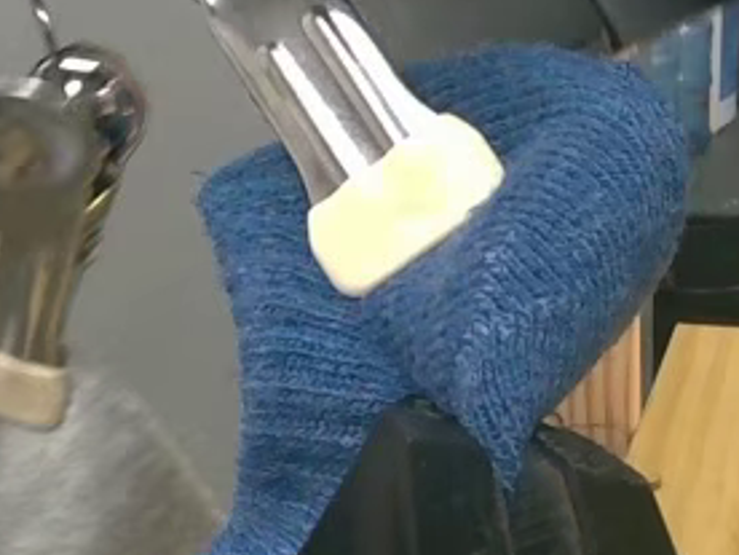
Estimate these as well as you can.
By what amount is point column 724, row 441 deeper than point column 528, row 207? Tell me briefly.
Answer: Depth difference is 34.2 centimetres.
